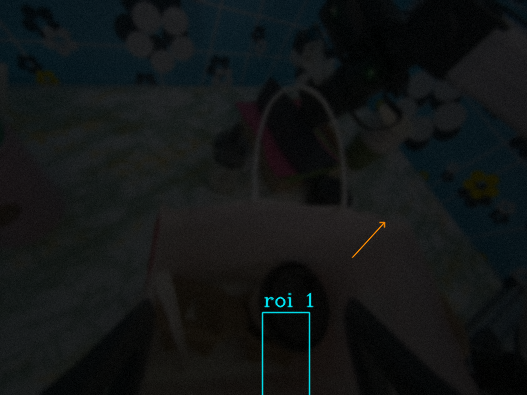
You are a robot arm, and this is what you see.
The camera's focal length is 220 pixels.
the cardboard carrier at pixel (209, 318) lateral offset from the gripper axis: Left: 2.1 inches
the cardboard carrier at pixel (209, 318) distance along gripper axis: 5.6 inches
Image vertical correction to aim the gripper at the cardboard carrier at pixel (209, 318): Down
